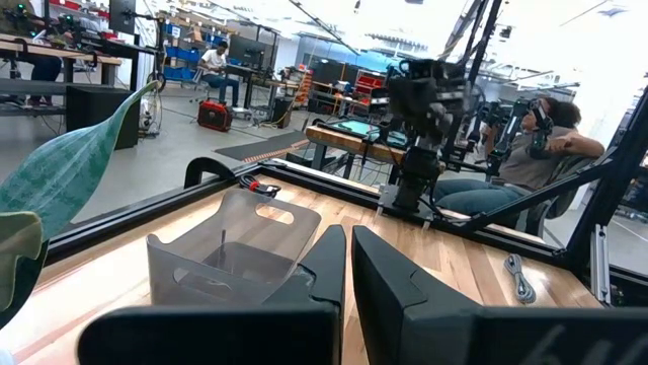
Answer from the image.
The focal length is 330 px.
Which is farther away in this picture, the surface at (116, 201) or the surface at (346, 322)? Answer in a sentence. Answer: That's the surface at (116, 201).
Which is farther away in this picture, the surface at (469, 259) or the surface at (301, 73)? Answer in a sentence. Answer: That's the surface at (301, 73).
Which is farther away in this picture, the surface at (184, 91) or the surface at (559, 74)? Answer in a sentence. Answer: That's the surface at (184, 91).
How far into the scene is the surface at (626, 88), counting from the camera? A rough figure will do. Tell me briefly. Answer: 3.8 m from the camera.
